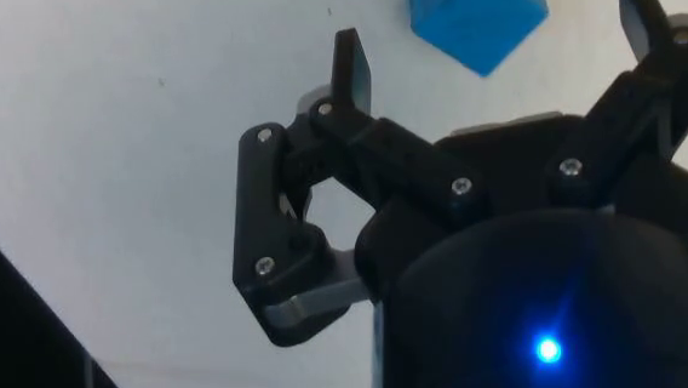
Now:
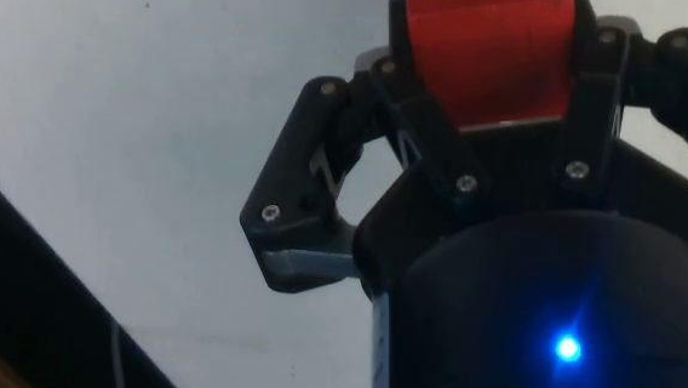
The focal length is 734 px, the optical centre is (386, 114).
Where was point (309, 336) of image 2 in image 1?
out of view
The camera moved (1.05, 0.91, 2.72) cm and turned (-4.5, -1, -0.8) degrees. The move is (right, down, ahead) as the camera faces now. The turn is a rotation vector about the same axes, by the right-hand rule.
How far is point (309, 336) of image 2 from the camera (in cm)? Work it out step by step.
Same point in image 1: out of view, so can't triangulate
Depth by eye ≈ 65.0 cm
